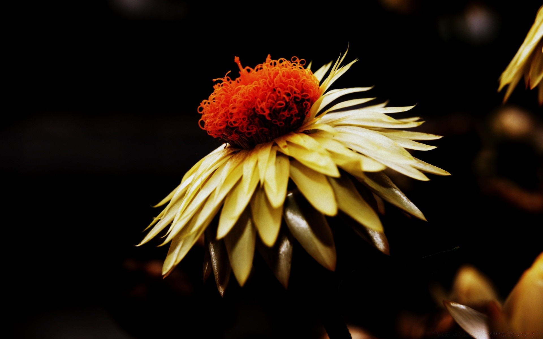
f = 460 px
From the viewpoint of this photo, the pale yellow petal seen at column 241, row 247 is 2.5 in away.
Of the pointed petal seen at column 310, row 230 and the surface at column 195, row 273, the one sitting further away is the surface at column 195, row 273.
Along the camera's viewing axis, the surface at column 308, row 164 is 2.5 in out.
Taking depth into account, the flower seen at column 279, row 153 and the pointed petal seen at column 310, row 230 are 0.6 in apart.
The yellow petal seen at column 379, row 149 lies at roughly 2.6 in from the camera.
The distance from the pale yellow petal seen at column 241, row 247 to the yellow petal seen at column 379, row 149 is 1.0 in.
Along the camera's viewing axis, the flower seen at column 279, row 153 is 2.8 in out.
